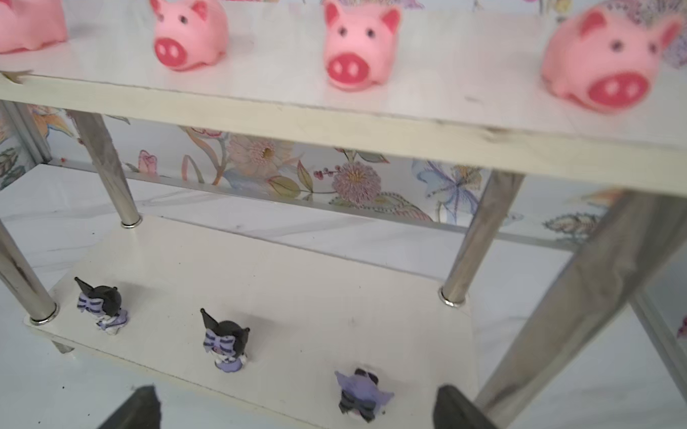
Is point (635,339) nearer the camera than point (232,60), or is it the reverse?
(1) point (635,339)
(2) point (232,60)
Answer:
2
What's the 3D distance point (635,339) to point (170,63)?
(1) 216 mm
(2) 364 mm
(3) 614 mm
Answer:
3
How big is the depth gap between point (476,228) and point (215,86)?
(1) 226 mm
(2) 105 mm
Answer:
1
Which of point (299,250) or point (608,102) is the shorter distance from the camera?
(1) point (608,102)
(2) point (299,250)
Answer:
1
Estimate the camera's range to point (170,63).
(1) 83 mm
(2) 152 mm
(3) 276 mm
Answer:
2
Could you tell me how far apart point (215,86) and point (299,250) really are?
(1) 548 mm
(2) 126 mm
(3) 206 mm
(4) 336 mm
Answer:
4
